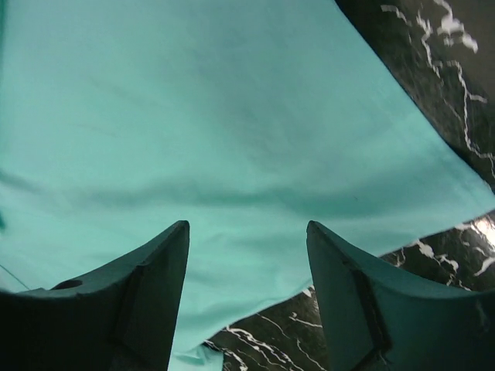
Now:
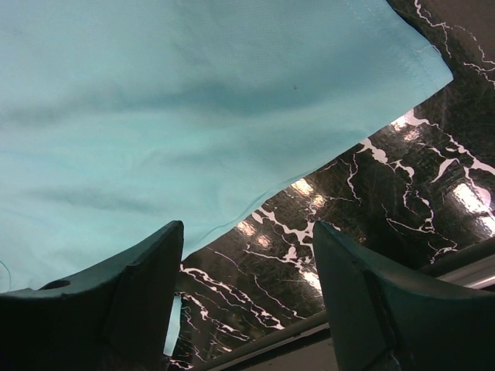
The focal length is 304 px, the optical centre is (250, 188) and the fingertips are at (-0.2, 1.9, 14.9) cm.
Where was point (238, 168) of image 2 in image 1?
[296, 254]
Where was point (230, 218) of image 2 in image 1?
[282, 293]
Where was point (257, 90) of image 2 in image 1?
[321, 196]
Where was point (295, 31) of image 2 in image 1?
[359, 155]
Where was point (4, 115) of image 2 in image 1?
[88, 195]
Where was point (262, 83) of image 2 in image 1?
[326, 191]
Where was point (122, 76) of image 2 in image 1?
[199, 174]
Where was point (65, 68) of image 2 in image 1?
[148, 164]
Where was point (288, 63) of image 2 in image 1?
[350, 179]
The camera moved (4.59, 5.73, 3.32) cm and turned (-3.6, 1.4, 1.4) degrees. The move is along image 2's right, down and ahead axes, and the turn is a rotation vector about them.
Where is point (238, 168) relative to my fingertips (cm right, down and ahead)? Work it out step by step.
Same point in image 1: (296, 254)
Lens distortion: small
Corrected for the turn = (296, 254) rotated by (3.6, -1.4, -1.4) degrees = (289, 233)
Parallax in y = 233 - 168 = 65 px
Pixels from centre = 233 - 188 = 45 px
Depth = (focal length * move down - pixels from centre * move ahead) / parallax = (304 * 5.73 - 45 * 3.32) / 65 = (1741.92 - 149.4) / 65 = 1592.52 / 65 = 24.5 cm
Right of the camera = (x - centre x) * depth / focal length = (238 - 250) * 24.5 / 304 = -1.0 cm
Down from the camera = (y - centre y) * depth / focal length = (168 - 188) * 24.5 / 304 = -1.6 cm
From the fingertips = (right, down, depth) - fingertips = (-1.0, -1.6, 24.5) - (-0.2, 1.9, 14.9) = (-0.8, -3.5, 9.6) cm
Between the fingers? no
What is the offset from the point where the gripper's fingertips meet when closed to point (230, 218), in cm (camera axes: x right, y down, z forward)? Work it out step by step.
Same point in image 1: (282, 293)
Lens distortion: small
Corrected for the turn = (282, 293) rotated by (3.6, -1.4, -1.4) degrees = (276, 271)
Parallax in y = 271 - 218 = 53 px
Pixels from centre = 271 - 188 = 83 px
Depth = (focal length * move down - pixels from centre * move ahead) / parallax = (304 * 5.73 - 83 * 3.32) / 53 = (1741.92 - 275.56) / 53 = 1466.36 / 53 = 27.7 cm
Right of the camera = (x - centre x) * depth / focal length = (230 - 250) * 27.7 / 304 = -1.8 cm
Down from the camera = (y - centre y) * depth / focal length = (218 - 188) * 27.7 / 304 = 2.7 cm
From the fingertips = (right, down, depth) - fingertips = (-1.8, 2.7, 27.7) - (-0.2, 1.9, 14.9) = (-1.6, 0.8, 12.8) cm
Between the fingers? no
